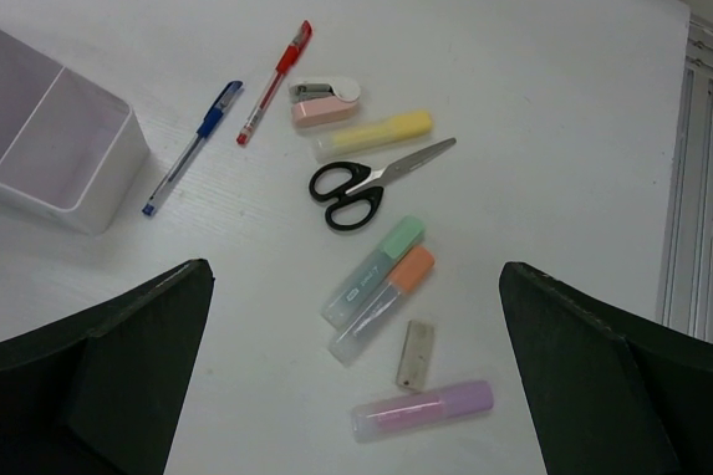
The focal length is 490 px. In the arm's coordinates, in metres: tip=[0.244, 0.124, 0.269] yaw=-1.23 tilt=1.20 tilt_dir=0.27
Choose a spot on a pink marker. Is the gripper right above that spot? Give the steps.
Pink marker: pixel (395, 415)
Spot straight below the gripper: (294, 335)
Gap right in the image ≈ 0.081 m
Gap up in the image ≈ -0.062 m
Image right, in the arm's axes = (cos(yaw), sin(yaw)) = (cos(-1.23), sin(-1.23)) = (0.334, -0.942)
Image up, in the arm's axes = (-sin(yaw), cos(yaw)) = (0.942, 0.334)
Move = gap right * image right + gap up * image up = 0.081 * (0.334, -0.942) + (-0.062) * (0.942, 0.334) = (-0.031, -0.097) m
Goal = tip + move = (0.244, 0.124) + (-0.031, -0.097) = (0.213, 0.027) m
Length of the move = sqrt((-0.031)^2 + (-0.097)^2) = 0.102 m
Lined up (within 0.02 m)? 0.102 >= 0.02, so no
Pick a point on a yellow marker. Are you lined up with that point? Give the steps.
Yellow marker: pixel (408, 124)
Spot straight below the gripper: (294, 335)
Gap right in the image ≈ 0.098 m
Gap up in the image ≈ 0.192 m
Image right, in the arm's axes = (cos(yaw), sin(yaw)) = (cos(-1.23), sin(-1.23)) = (0.334, -0.942)
Image up, in the arm's axes = (-sin(yaw), cos(yaw)) = (0.942, 0.334)
Move = gap right * image right + gap up * image up = 0.098 * (0.334, -0.942) + 0.192 * (0.942, 0.334) = (0.214, -0.028) m
Goal = tip + move = (0.244, 0.124) + (0.214, -0.028) = (0.458, 0.096) m
Length of the move = sqrt(0.214^2 + (-0.028)^2) = 0.216 m
Lined up (within 0.02 m)? 0.216 >= 0.02, so no
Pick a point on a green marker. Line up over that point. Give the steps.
Green marker: pixel (355, 289)
Spot straight below the gripper: (294, 335)
Gap right in the image ≈ 0.048 m
Gap up in the image ≈ 0.038 m
Image right, in the arm's axes = (cos(yaw), sin(yaw)) = (cos(-1.23), sin(-1.23)) = (0.334, -0.942)
Image up, in the arm's axes = (-sin(yaw), cos(yaw)) = (0.942, 0.334)
Move = gap right * image right + gap up * image up = 0.048 * (0.334, -0.942) + 0.038 * (0.942, 0.334) = (0.052, -0.033) m
Goal = tip + move = (0.244, 0.124) + (0.052, -0.033) = (0.296, 0.091) m
Length of the move = sqrt(0.052^2 + (-0.033)^2) = 0.062 m
Already lined up (within 0.02 m)? 0.062 >= 0.02, so no
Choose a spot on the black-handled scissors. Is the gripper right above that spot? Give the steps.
Black-handled scissors: pixel (366, 183)
Spot straight below the gripper: (294, 335)
Gap right in the image ≈ 0.059 m
Gap up in the image ≈ 0.135 m
Image right, in the arm's axes = (cos(yaw), sin(yaw)) = (cos(-1.23), sin(-1.23)) = (0.334, -0.942)
Image up, in the arm's axes = (-sin(yaw), cos(yaw)) = (0.942, 0.334)
Move = gap right * image right + gap up * image up = 0.059 * (0.334, -0.942) + 0.135 * (0.942, 0.334) = (0.147, -0.010) m
Goal = tip + move = (0.244, 0.124) + (0.147, -0.010) = (0.391, 0.114) m
Length of the move = sqrt(0.147^2 + (-0.010)^2) = 0.147 m
Lined up (within 0.02 m)? 0.147 >= 0.02, so no
